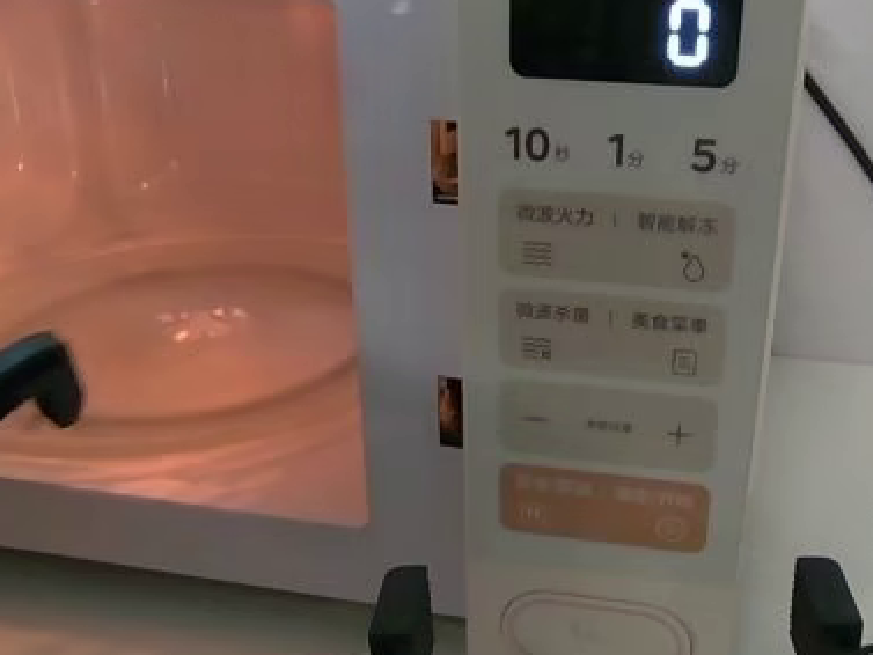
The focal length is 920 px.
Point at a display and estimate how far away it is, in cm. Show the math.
Location: (628, 28)
Edges: (511, 24), (740, 33)
Apparent size = √((740 - 511)² + (33 - 24)²) = 229 px
Actual size ≈ 5.1 cm
Distance = focal length · actual size / apparent size = 920 · 5.1 / 229 = 20.5 cm
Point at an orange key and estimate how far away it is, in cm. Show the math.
Location: (607, 508)
Edges: (500, 494), (707, 520)
Apparent size = √((707 - 500)² + (520 - 494)²) = 209 px
Actual size ≈ 5.7 cm
Distance = focal length · actual size / apparent size = 920 · 5.7 / 209 = 25.1 cm
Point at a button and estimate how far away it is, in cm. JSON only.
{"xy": [584, 633], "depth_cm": 26.9}
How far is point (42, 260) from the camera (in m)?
0.50
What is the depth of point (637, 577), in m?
0.26
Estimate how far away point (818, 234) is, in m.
0.51
